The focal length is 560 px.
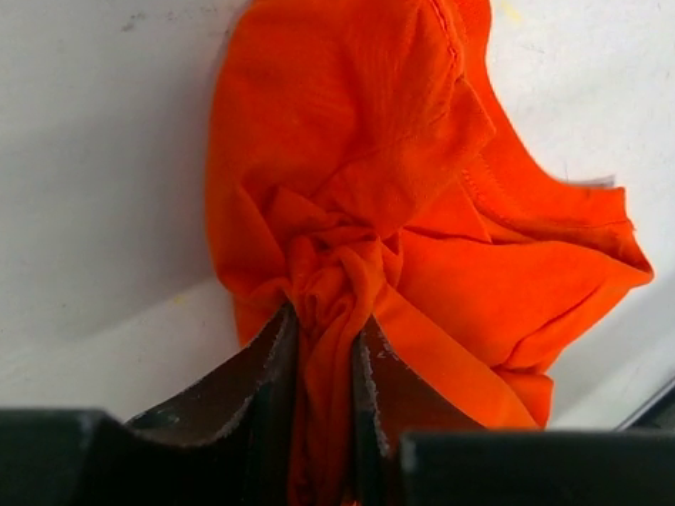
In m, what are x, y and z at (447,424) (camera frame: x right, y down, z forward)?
(0.016, 0.024, 0.078)

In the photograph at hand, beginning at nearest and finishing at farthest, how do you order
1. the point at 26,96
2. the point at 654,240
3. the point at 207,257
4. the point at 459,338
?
1. the point at 26,96
2. the point at 207,257
3. the point at 459,338
4. the point at 654,240

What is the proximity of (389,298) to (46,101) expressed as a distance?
11.0cm

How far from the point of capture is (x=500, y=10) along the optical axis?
0.184 metres

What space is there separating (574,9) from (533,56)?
0.083ft

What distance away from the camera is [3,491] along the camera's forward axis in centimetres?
3.2

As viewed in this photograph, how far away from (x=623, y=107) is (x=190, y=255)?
21.4 cm

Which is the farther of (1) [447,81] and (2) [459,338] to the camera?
(2) [459,338]

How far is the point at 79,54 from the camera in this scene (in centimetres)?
11.8

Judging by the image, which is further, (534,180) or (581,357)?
(581,357)

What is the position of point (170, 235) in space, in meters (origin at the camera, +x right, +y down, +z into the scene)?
(-0.044, -0.005, 0.149)

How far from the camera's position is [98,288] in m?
0.144

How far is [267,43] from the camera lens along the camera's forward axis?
0.135 meters

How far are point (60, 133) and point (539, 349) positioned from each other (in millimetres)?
229

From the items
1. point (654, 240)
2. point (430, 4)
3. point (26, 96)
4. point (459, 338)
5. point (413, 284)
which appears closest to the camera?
point (26, 96)

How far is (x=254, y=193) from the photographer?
146 millimetres

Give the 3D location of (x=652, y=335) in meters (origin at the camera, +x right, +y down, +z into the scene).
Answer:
(0.251, 0.066, 0.434)

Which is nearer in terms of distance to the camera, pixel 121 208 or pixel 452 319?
pixel 121 208

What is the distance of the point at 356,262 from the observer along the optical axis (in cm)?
14.2

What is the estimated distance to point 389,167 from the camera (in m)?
0.152

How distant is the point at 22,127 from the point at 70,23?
24 mm

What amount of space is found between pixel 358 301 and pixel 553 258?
142mm

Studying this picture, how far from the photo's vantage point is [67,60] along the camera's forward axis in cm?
11.7
